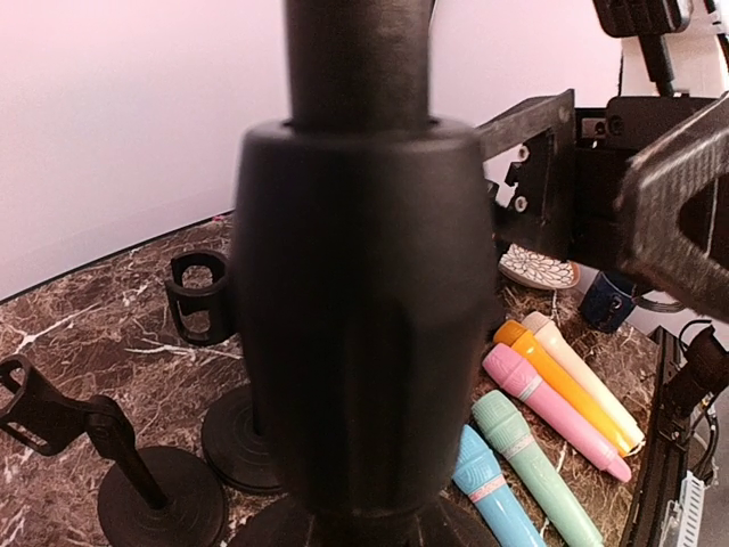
Which is closest to the camera between the spot at pixel (x=532, y=156) and the spot at pixel (x=93, y=236)?
In the depth comparison of the spot at pixel (x=532, y=156) and the spot at pixel (x=93, y=236), the closer one is the spot at pixel (x=532, y=156).
How far away does the spot at pixel (x=527, y=450) sit from the point where this was shot? Roughly is fine.
The spot at pixel (x=527, y=450) sits 33 centimeters from the camera.
Quick one: depth of the spot at pixel (x=87, y=105)? Roughly is fine.
Measured from the camera, the spot at pixel (x=87, y=105) is 37 centimeters away.
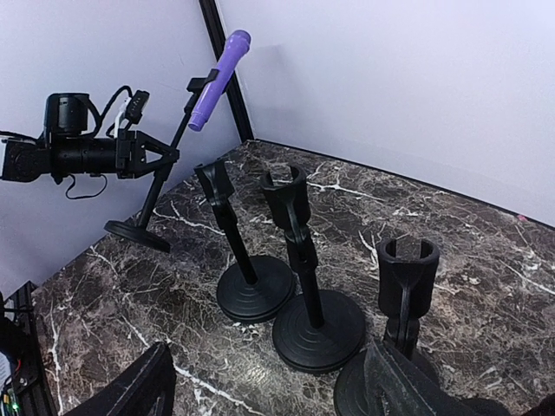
Which is closest to the camera between the spot at pixel (x=186, y=386) and the spot at pixel (x=64, y=341)?
In the depth comparison of the spot at pixel (x=186, y=386) and the spot at pixel (x=64, y=341), the closer one is the spot at pixel (x=186, y=386).
How far away does the spot at pixel (x=233, y=198) sit from the point where this was shot? Roughly is fine.
The spot at pixel (x=233, y=198) sits 60 centimeters from the camera.
Quick one: depth of the spot at pixel (x=447, y=368)? Roughly is fine.
Measured from the camera, the spot at pixel (x=447, y=368) is 25 centimeters away.
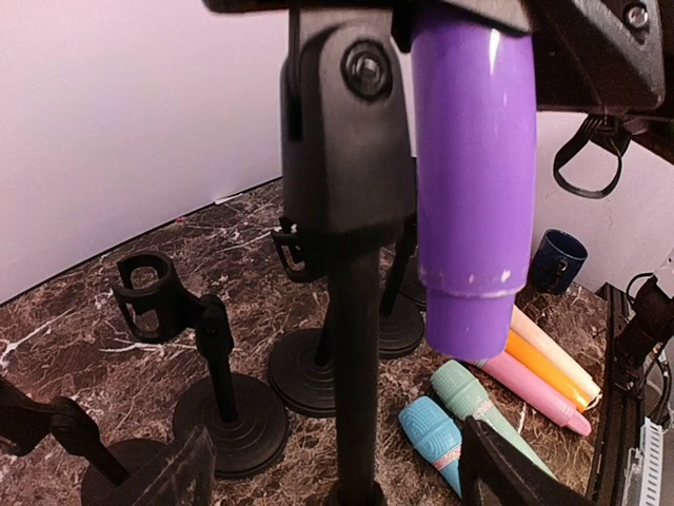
Which is closest to the camera between the spot at pixel (x=398, y=433) and the spot at pixel (x=120, y=249)?
In the depth comparison of the spot at pixel (x=398, y=433) and the spot at pixel (x=120, y=249), the closer one is the spot at pixel (x=398, y=433).
How far away does the spot at pixel (x=90, y=272) sit from the point where this was shot? Roughly is fine.
The spot at pixel (x=90, y=272) sits 44 centimeters from the camera.
Quick one: depth of the spot at pixel (x=469, y=127)? Roughly is fine.
Measured from the camera, the spot at pixel (x=469, y=127) is 7 centimeters away.
